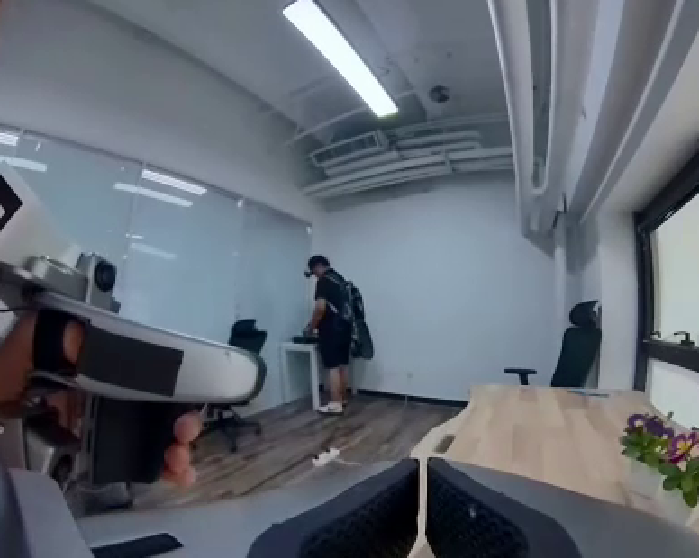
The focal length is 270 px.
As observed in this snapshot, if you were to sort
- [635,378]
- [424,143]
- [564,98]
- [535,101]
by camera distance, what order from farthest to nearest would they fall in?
[424,143]
[535,101]
[635,378]
[564,98]

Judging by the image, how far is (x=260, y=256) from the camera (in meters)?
3.279

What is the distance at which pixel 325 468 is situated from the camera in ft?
5.503

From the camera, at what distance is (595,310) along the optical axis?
1208 mm

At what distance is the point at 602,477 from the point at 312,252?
3904mm

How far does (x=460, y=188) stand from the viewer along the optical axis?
3011mm

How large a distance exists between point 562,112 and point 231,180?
301.3 centimetres

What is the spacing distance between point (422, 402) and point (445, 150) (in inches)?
113.85

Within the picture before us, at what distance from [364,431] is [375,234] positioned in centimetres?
238.0

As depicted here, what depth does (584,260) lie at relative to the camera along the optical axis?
1749 mm

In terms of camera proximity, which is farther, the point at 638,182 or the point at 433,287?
the point at 433,287

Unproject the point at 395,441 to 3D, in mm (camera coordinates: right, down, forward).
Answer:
(341, 1383, 2030)

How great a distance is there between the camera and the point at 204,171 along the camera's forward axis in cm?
271.5

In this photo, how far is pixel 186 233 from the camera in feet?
8.543

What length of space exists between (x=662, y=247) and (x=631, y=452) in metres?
1.563

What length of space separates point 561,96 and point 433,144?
81.73 inches

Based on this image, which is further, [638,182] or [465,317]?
[465,317]

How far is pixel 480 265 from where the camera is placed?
9.023 ft

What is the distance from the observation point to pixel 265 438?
2.192 m

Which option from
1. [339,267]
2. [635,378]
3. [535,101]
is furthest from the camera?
[339,267]

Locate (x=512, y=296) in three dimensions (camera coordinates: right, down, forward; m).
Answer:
(1.686, 0.138, 2.499)

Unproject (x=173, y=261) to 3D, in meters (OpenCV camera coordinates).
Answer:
(-1.643, -0.198, 2.483)

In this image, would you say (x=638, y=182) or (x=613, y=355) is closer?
(x=638, y=182)
